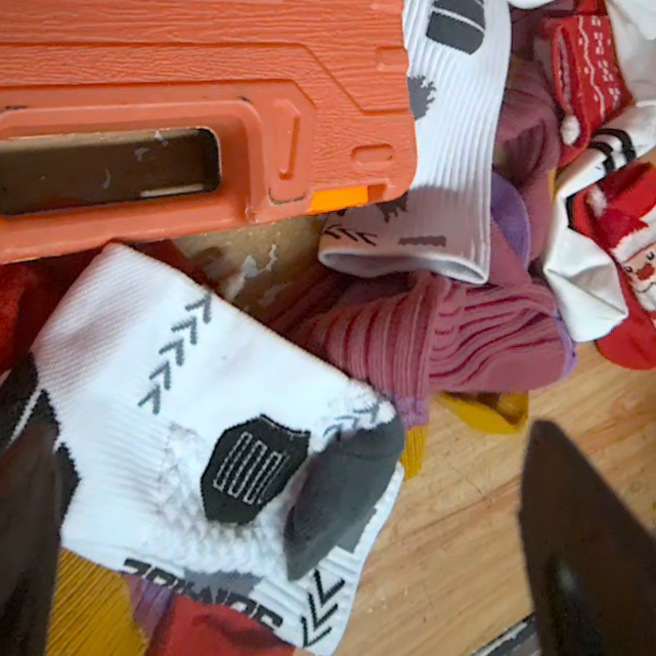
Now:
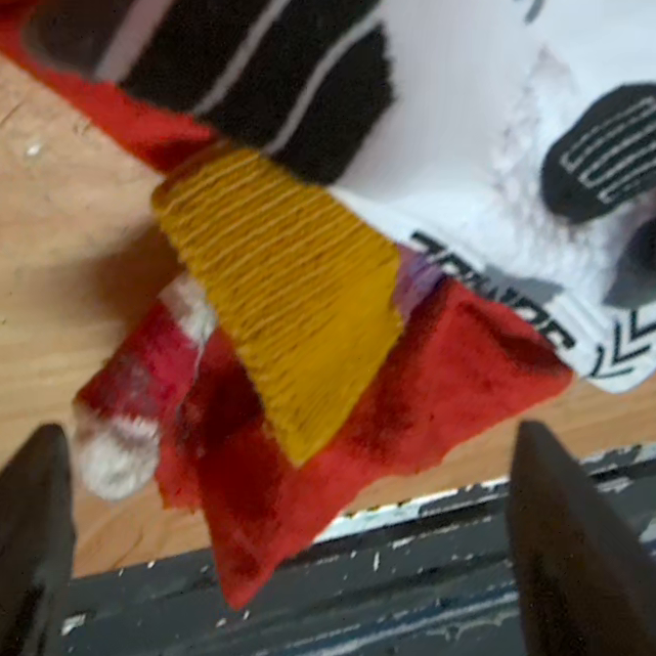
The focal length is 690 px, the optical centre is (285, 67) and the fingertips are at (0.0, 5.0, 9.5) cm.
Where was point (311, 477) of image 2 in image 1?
out of view
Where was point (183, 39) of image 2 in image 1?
out of view
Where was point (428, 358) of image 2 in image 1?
out of view
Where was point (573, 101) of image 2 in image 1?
[202, 447]
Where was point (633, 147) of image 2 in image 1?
[249, 464]
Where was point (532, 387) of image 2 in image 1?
out of view
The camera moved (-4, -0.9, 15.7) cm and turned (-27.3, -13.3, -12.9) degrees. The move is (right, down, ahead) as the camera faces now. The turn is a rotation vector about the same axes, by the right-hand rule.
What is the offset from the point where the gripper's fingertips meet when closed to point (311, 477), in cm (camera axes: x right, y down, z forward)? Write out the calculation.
In image 1: out of view, so can't triangulate
Depth ≈ 15.6 cm
Right of the camera ≈ 0.6 cm
Down from the camera ≈ 8.7 cm
Offset = (right, down, depth) - fingertips = (0.6, 8.7, 15.6) - (0.0, 5.0, 9.5) = (0.6, 3.7, 6.1) cm
Between the fingers? no
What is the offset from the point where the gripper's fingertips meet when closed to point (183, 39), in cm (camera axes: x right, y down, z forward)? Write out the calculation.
In image 1: out of view, so can't triangulate
Depth ≈ 9.7 cm
Right of the camera = (x - centre x) × depth / focal length = (183 - 285) × 9.7 / 690 = -1.4 cm
Down from the camera = (y - centre y) × depth / focal length = (39 - 67) × 9.7 / 690 = -0.4 cm
Offset = (right, down, depth) - fingertips = (-1.4, -0.4, 9.7) - (0.0, 5.0, 9.5) = (-1.4, -5.4, 0.2) cm
Between the fingers? no
